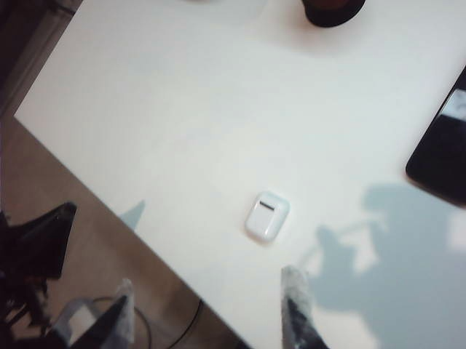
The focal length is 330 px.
What's the depth of the case in this frame in centimeters? Leave out the unit.
40.3
What's the case's width in centimeters? Leave out the unit.
4.3
What distance separates the case near [266, 217] from the phone near [443, 156] in centimeters? Leave out the unit.
19.9
